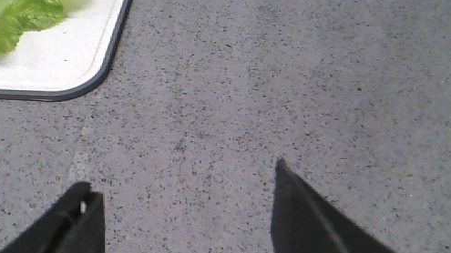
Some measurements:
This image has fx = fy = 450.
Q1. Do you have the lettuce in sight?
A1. yes

